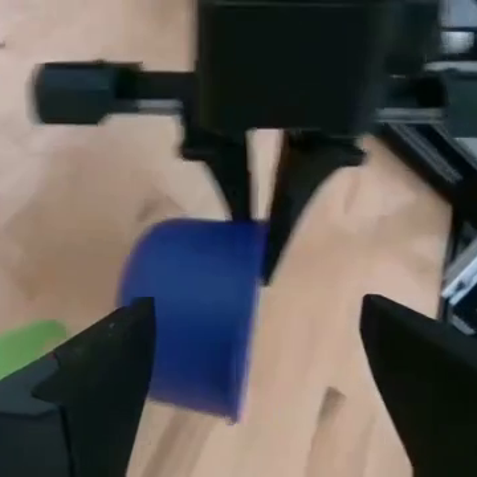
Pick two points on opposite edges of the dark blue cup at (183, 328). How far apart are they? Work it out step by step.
Real size ≈ 6.4 cm
Edges: (173, 404), (198, 220)
Size in the image = sqrt((198 - 173)^2 + (404 - 220)^2) = 186 px
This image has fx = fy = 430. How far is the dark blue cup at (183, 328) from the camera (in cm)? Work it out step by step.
Depth = focal length * real size / size in the image = 430 * 6.4 / 186 = 14.8 cm
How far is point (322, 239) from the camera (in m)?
0.335
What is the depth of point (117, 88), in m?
0.167
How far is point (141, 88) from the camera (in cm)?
17.3
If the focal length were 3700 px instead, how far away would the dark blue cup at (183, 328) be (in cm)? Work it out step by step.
Depth = focal length * real size / size in the image = 3700 * 6.4 / 186 = 127.3 cm
